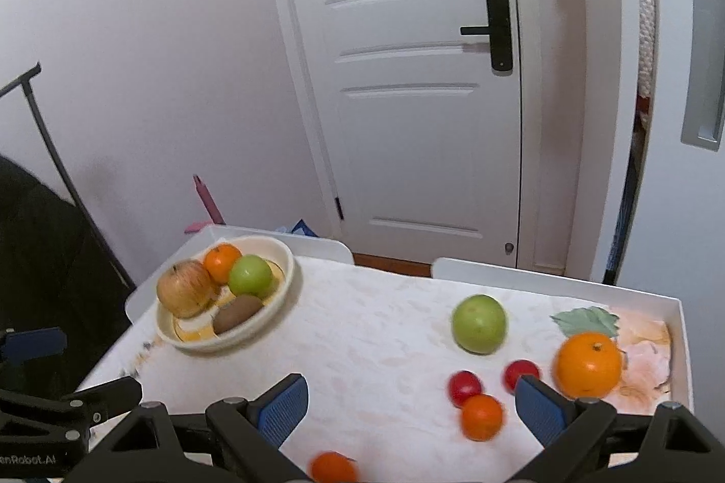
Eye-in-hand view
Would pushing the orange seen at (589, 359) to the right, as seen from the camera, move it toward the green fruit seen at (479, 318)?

no

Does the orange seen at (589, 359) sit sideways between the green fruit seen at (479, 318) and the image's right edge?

yes

